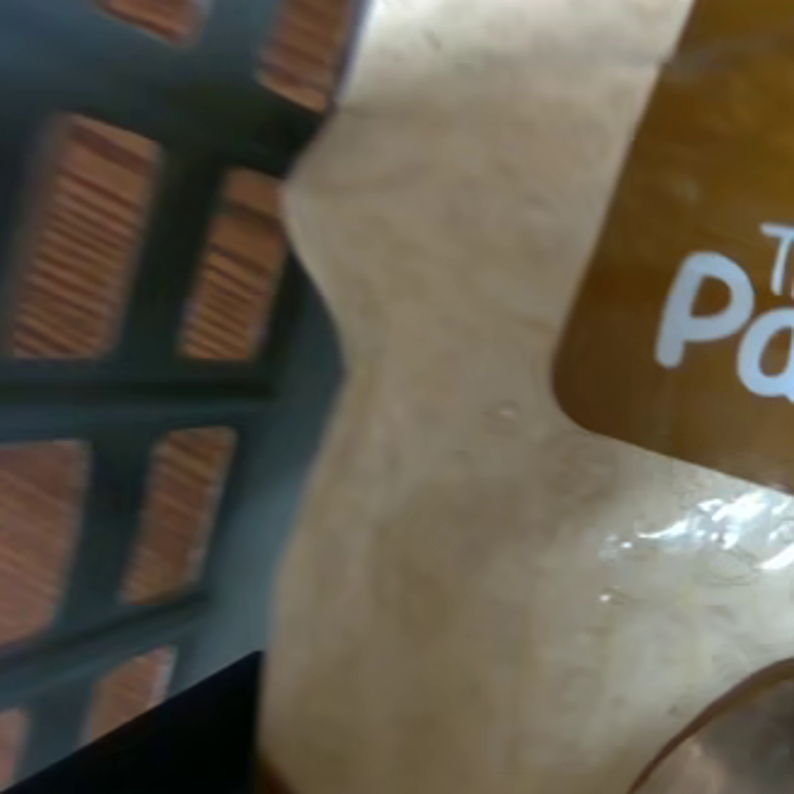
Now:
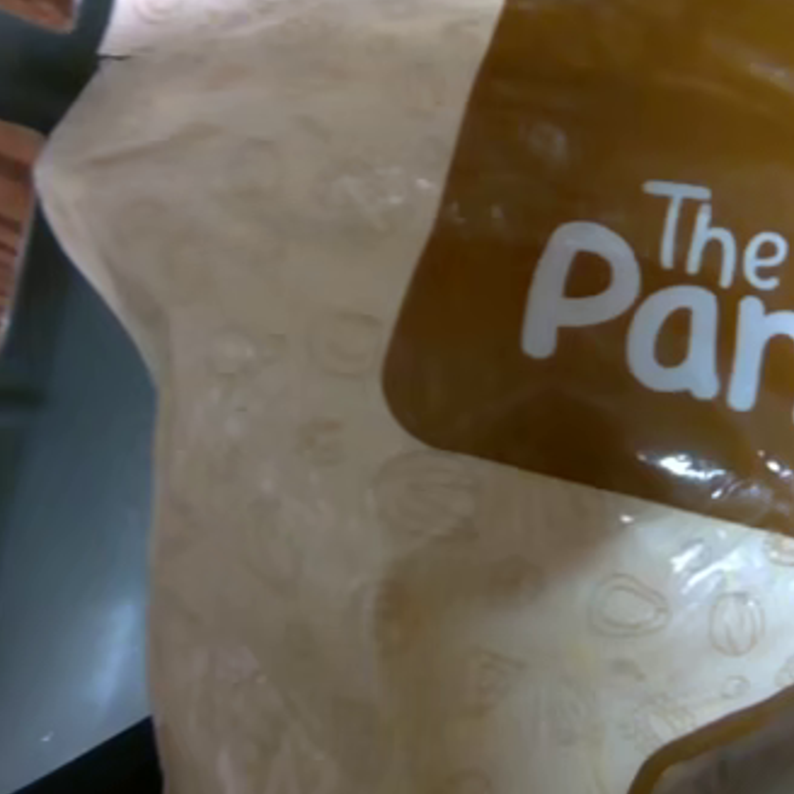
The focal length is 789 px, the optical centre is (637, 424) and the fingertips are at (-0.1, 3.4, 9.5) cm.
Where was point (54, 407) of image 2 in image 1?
[281, 402]
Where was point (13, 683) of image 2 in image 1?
[237, 617]
